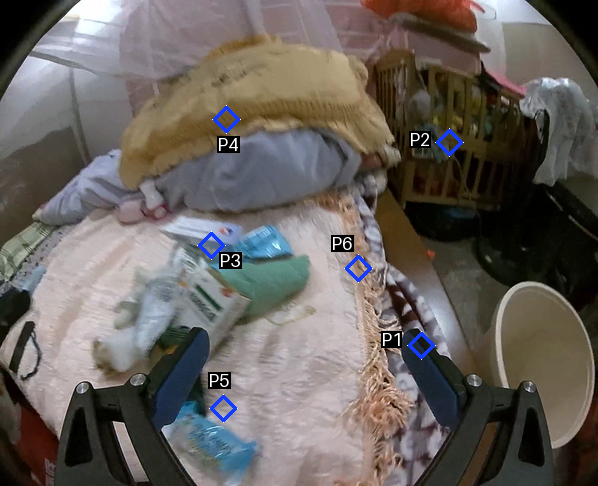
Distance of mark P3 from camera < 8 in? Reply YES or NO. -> NO
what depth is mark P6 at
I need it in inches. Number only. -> 10.8
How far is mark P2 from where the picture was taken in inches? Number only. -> 27.7
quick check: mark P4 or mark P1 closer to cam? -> mark P1
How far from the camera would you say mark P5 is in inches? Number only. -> 6.8
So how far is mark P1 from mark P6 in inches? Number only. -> 7.6
